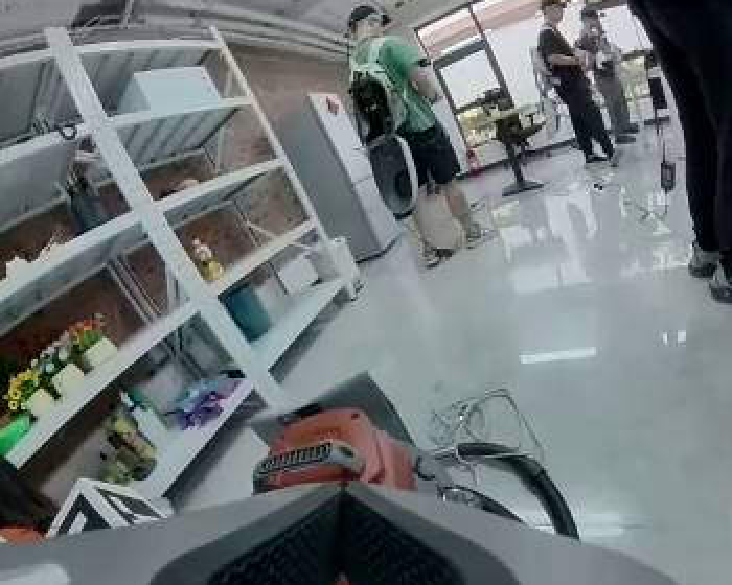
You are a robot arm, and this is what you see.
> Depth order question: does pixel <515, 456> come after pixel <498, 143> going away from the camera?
No.
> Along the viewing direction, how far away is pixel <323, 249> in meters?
2.07 m.
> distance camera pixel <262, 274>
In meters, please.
2.30 m.
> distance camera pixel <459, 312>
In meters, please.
1.41 m.
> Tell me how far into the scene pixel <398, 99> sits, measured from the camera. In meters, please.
1.70 m.
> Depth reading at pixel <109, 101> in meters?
1.41 m.
